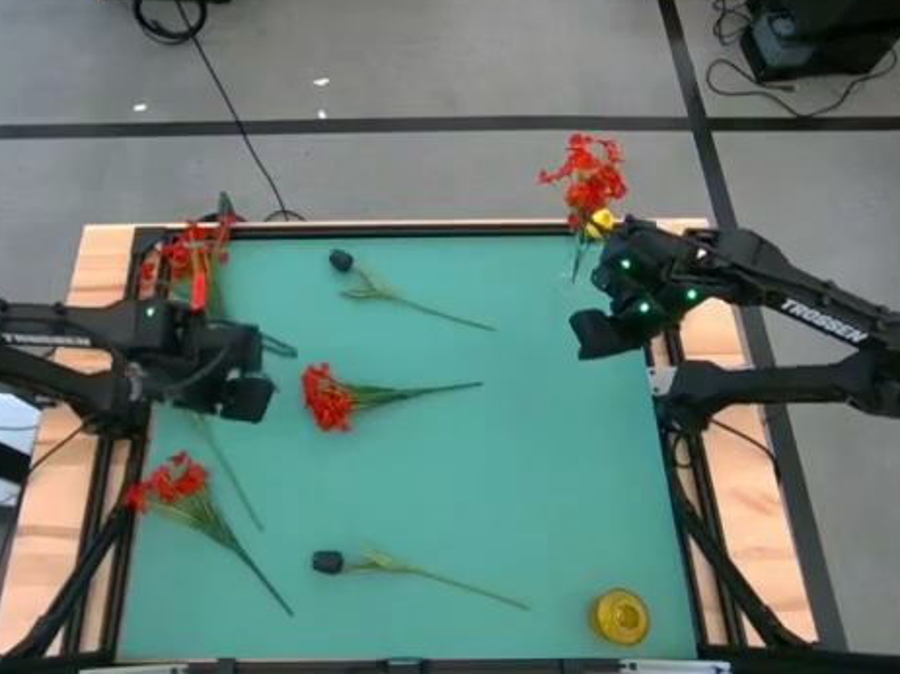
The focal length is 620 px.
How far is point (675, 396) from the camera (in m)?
0.920
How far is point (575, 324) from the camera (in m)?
0.779
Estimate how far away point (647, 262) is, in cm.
71.6
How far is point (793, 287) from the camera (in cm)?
66.0
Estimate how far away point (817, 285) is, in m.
0.664
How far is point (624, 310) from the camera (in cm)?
79.6
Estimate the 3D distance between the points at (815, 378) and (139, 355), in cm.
82.1
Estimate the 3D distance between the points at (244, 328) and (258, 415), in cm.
13.5
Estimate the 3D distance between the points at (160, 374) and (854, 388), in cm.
88.2
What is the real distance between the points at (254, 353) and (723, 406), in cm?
66.6
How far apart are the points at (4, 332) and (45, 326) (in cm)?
4.0
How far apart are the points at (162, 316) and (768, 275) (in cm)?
66.5
